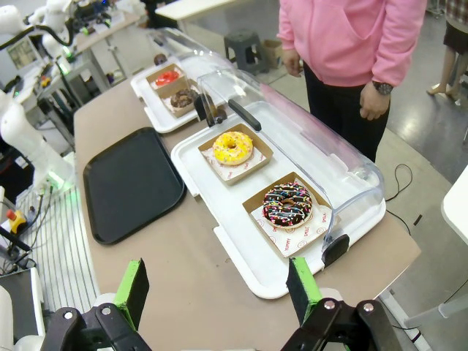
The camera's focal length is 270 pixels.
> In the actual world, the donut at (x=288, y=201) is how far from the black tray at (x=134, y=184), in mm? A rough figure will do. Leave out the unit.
406
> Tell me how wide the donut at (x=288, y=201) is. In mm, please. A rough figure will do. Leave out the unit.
90
